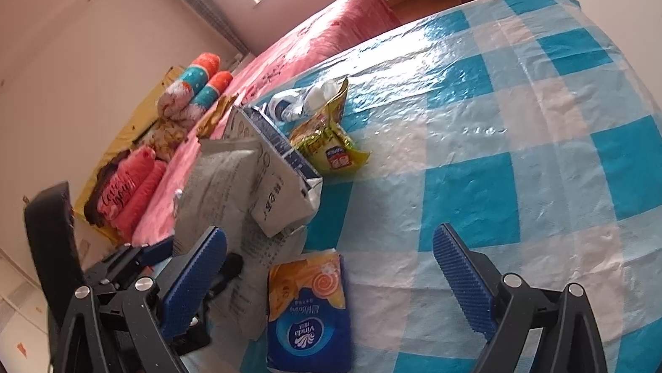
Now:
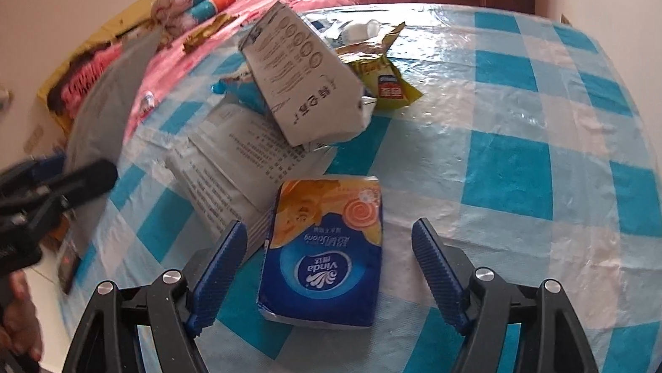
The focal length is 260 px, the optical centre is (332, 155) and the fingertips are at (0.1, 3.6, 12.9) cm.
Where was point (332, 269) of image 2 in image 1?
[311, 332]
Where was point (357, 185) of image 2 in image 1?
[320, 260]
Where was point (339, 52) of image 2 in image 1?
[294, 136]
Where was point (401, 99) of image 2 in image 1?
[351, 166]
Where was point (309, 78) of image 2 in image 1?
[266, 177]
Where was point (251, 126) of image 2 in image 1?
[244, 222]
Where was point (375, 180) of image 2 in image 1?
[334, 252]
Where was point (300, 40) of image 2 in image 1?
[254, 142]
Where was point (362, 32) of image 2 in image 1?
[319, 98]
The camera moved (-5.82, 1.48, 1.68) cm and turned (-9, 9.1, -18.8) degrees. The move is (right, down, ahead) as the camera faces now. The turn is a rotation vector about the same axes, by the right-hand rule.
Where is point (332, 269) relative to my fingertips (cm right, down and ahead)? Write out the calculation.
Match in image 1: (311, 332)
Lens distortion: too large to triangulate
Depth: about 10.9 cm
Right of the camera: about 0.0 cm
Down from the camera: about 5.1 cm
From the fingertips = (right, down, depth) - fingertips = (0.0, 5.1, 10.9) - (0.1, 3.6, 12.9) = (-0.1, 1.5, -2.0) cm
Would the fingertips close on that exact spot? yes
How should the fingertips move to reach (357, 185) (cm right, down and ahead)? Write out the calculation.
Match in image 1: (320, 260)
Lens distortion: small
Without the rotation = (320, 260) rotated by (9, -9.1, 18.8) degrees = (254, 202)
Parallax in x = 254 - 357 = -103 px
Pixels from centre = 254 - 332 = -78 px
Depth = (focal length * move right - pixels from centre * move ahead) / parallax = (260 * (-5.82) - (-78) * 1.68) / (-103) = (-1513.2 - (-131.04)) / (-103) = -1382.16 / (-103) = 13.4 cm
Right of the camera = (x - centre x) * depth / focal length = (357 - 332) * 13.4 / 260 = 1.3 cm
Down from the camera = (y - centre y) * depth / focal length = (185 - 155) * 13.4 / 260 = 1.5 cm
From the fingertips = (right, down, depth) - fingertips = (1.3, 1.5, 13.4) - (0.1, 3.6, 12.9) = (1.2, -2.1, 0.5) cm
Would the fingertips close on that exact spot? no
